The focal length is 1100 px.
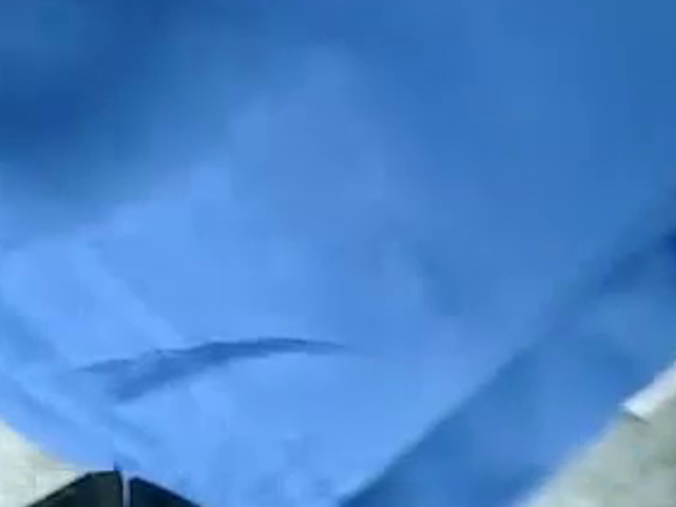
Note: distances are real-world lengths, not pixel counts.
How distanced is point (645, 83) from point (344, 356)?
5.6cm

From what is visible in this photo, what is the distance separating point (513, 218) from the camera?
0.165m

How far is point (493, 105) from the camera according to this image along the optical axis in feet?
0.508

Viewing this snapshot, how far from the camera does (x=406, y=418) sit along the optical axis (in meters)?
0.179

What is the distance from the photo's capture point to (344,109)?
148mm

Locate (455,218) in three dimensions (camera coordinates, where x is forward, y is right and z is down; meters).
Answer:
(0.162, 0.016, -0.005)

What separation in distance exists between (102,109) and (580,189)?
71 millimetres

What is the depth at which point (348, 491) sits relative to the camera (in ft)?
0.598

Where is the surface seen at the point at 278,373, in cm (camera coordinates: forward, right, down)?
(16.6, -0.9, 1.8)

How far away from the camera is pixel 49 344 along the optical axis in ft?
0.489

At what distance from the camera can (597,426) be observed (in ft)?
0.618

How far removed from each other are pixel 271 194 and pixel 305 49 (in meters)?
0.020

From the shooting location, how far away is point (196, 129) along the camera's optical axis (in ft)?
0.467

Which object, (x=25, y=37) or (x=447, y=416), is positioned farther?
(x=447, y=416)

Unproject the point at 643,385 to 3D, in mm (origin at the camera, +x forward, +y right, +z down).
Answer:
(188, 49, 22)

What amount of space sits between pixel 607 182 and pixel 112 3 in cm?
7.7

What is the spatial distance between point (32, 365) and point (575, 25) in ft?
0.283

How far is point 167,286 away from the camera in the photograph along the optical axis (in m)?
0.152

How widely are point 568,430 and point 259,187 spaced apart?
7.2 cm
